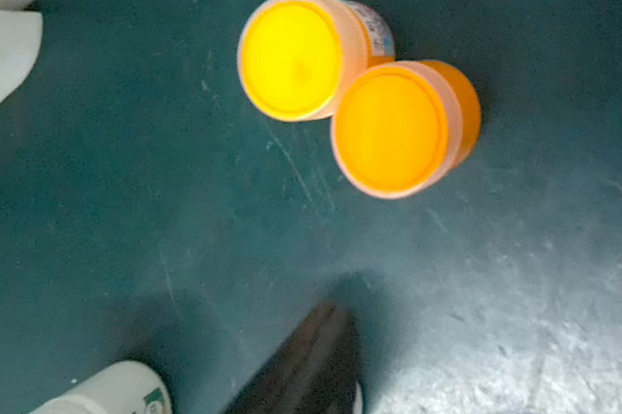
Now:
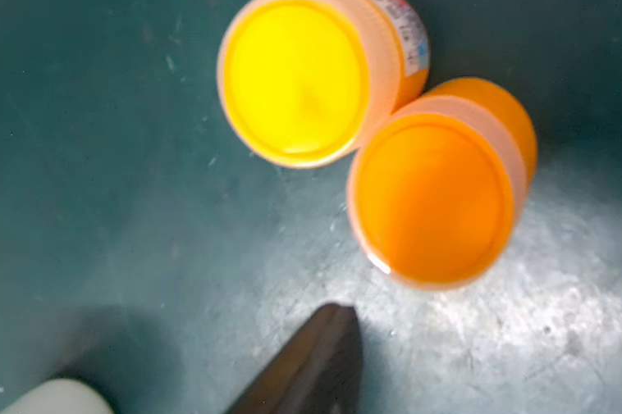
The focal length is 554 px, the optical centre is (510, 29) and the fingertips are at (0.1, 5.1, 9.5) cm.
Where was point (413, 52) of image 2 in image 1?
[378, 40]
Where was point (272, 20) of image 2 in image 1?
[273, 17]
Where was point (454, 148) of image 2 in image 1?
[402, 89]
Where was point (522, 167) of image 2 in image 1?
[461, 109]
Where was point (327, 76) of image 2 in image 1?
[312, 51]
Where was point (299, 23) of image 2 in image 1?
[291, 16]
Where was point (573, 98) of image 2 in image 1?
[504, 66]
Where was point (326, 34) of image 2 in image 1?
[310, 21]
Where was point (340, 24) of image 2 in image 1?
[319, 13]
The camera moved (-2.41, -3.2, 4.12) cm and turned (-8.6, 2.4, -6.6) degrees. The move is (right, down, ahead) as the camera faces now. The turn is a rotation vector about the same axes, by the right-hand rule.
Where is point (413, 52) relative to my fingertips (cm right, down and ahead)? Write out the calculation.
Match in image 1: (378, 40)
Lens distortion: small
Corrected for the turn = (378, 40) rotated by (8.6, -2.4, 6.6) degrees = (356, -61)
Disparity in y = -61 - 52 = -113 px
Pixels from centre = -61 - 29 = -90 px
Depth = (focal length × move down - pixels from centre × move ahead) / disparity = (554 × (-3.2) - (-90) × 4.12) / (-113) = (-1772.8 - (-370.8)) / (-113) = -1402 / (-113) = 12.4 cm
Right of the camera = (x - centre x) × depth / focal length = (413 - 510) × 12.4 / 554 = -2.2 cm
Down from the camera = (y - centre y) × depth / focal length = (52 - 29) × 12.4 / 554 = 0.5 cm
Offset = (right, down, depth) - fingertips = (-2.2, 0.5, 12.4) - (0.1, 5.1, 9.5) = (-2.3, -4.6, 2.9) cm
Between the fingers? no
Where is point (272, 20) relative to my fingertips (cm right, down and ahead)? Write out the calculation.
Match in image 1: (273, 17)
Lens distortion: small
Corrected for the turn = (273, 17) rotated by (8.6, -2.4, 6.6) degrees = (248, -98)
Disparity in y = -98 - 20 = -118 px
Pixels from centre = -98 - 29 = -127 px
Depth = (focal length × move down - pixels from centre × move ahead) / disparity = (554 × (-3.2) - (-127) × 4.12) / (-118) = (-1772.8 - (-523.24)) / (-118) = -1249.56 / (-118) = 10.6 cm
Right of the camera = (x - centre x) × depth / focal length = (272 - 510) × 10.6 / 554 = -4.6 cm
Down from the camera = (y - centre y) × depth / focal length = (20 - 29) × 10.6 / 554 = -0.2 cm
Offset = (right, down, depth) - fingertips = (-4.6, -0.2, 10.6) - (0.1, 5.1, 9.5) = (-4.7, -5.3, 1.1) cm
Between the fingers? no
